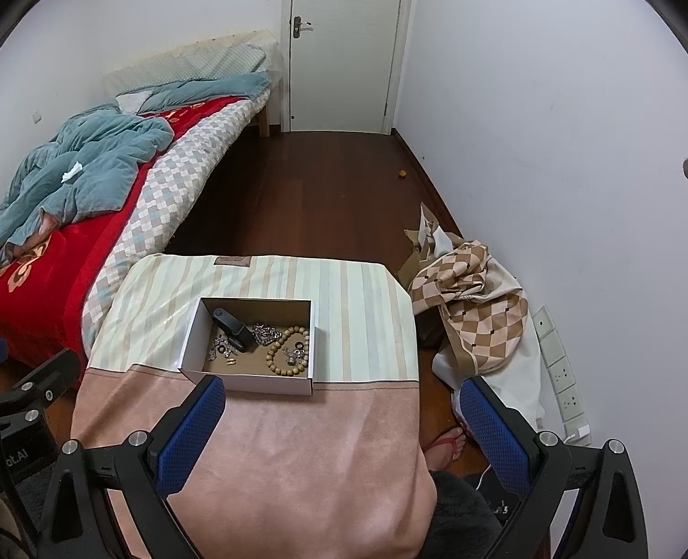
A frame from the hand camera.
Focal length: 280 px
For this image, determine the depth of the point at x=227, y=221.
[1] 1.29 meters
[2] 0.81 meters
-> [1]
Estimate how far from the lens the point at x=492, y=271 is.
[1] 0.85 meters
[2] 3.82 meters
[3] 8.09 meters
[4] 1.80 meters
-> [1]
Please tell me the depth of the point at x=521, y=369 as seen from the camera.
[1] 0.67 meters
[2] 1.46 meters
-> [1]
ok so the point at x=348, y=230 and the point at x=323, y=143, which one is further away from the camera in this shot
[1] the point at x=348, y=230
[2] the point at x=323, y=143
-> [2]
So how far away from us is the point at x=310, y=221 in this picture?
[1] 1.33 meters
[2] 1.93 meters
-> [1]
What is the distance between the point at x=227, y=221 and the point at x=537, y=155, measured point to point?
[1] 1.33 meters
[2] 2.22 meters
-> [1]
